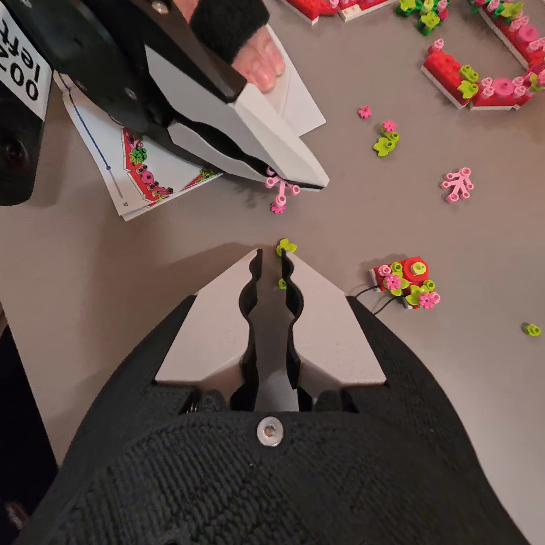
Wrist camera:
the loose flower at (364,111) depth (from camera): 18.2 centimetres
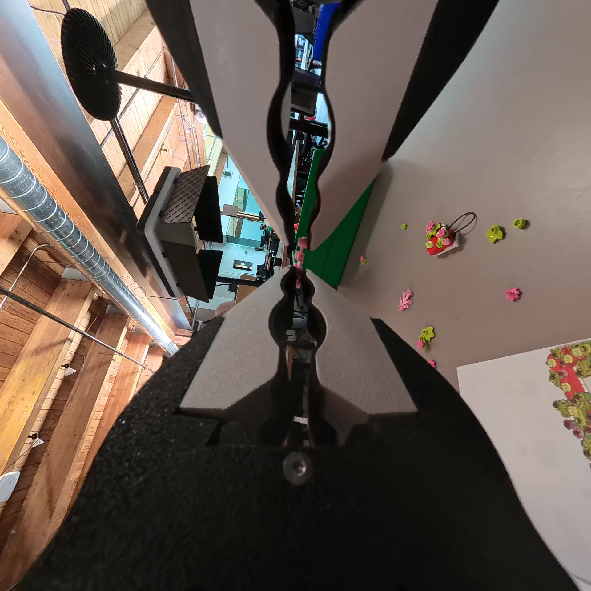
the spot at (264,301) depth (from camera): 10.4 centimetres
